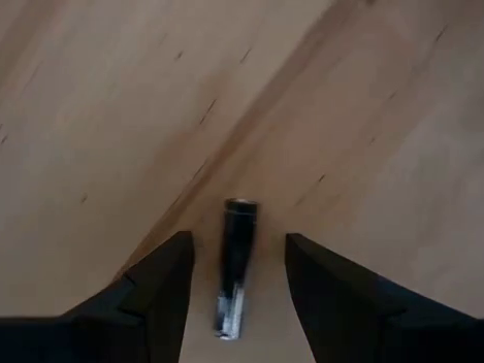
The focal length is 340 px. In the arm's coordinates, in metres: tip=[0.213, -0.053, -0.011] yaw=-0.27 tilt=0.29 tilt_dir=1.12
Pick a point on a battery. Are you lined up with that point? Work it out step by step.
Battery: pixel (235, 266)
Where the gripper would land: (236, 247)
Gap right in the image ≈ -0.001 m
Gap up in the image ≈ -0.005 m
Image right, in the arm's axes = (cos(yaw), sin(yaw)) = (cos(-0.27), sin(-0.27)) = (0.964, -0.267)
Image up, in the arm's axes = (-sin(yaw), cos(yaw)) = (0.267, 0.964)
Move = gap right × image right + gap up × image up = -0.001 × (0.964, -0.267) + (-0.005) × (0.267, 0.964) = (-0.002, -0.005) m
Goal = tip + move = (0.213, -0.053) + (-0.002, -0.005) = (0.211, -0.058) m
Length of the move = √((-0.002)² + (-0.005)²) = 0.005 m
Lined up (within 0.02 m)? 0.005 < 0.02, so yes
